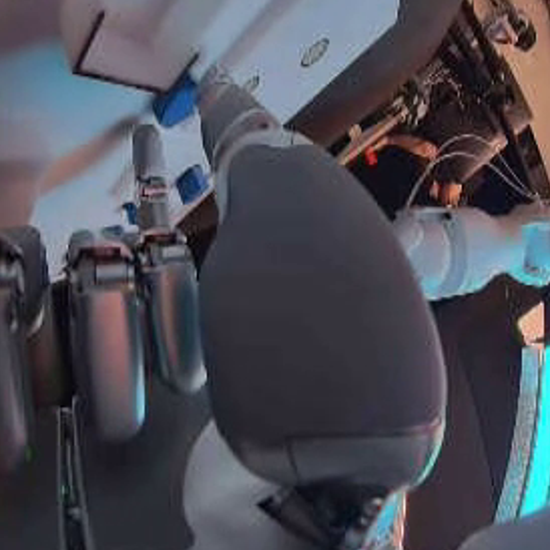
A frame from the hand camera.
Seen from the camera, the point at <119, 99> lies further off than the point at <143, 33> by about 2.0 cm.
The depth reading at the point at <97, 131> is 9.6 cm.
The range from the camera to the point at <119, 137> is 11.1 cm.
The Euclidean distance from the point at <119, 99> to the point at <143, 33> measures 3.0 cm.
